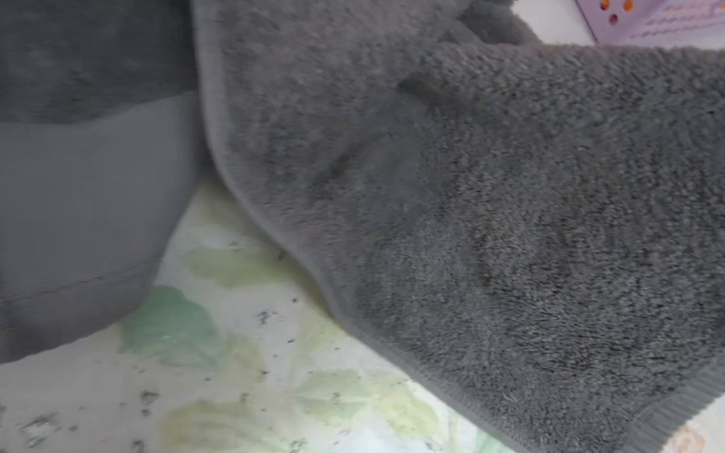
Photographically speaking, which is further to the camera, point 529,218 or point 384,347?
point 384,347

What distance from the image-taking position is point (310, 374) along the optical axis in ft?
0.695

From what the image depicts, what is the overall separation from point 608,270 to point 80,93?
0.201 m

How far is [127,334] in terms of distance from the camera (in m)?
0.198

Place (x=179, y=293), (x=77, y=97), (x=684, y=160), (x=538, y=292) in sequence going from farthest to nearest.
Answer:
(x=179, y=293) > (x=77, y=97) > (x=538, y=292) > (x=684, y=160)

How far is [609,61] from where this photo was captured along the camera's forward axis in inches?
5.42

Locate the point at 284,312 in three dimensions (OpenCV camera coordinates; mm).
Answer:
(-38, 40, 218)

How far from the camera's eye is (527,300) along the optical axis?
158mm

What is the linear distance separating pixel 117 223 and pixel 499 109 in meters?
0.152

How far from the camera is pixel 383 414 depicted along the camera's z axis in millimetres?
215

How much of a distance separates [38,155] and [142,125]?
0.035 metres

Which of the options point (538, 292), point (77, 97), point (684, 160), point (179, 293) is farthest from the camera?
point (179, 293)

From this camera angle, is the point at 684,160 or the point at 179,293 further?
the point at 179,293

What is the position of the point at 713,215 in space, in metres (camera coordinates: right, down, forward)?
(0.104, -0.003, 0.117)

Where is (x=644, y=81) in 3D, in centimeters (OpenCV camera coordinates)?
(9.0, -4.3, 13.0)

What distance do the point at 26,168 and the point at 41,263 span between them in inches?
1.26

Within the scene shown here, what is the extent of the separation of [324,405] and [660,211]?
163 millimetres

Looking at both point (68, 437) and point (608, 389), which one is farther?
point (68, 437)

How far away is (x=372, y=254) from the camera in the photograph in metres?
0.197

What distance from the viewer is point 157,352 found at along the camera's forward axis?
0.651ft

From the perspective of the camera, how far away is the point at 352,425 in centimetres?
20.9

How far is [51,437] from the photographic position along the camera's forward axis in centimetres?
17.9

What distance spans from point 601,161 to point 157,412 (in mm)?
199
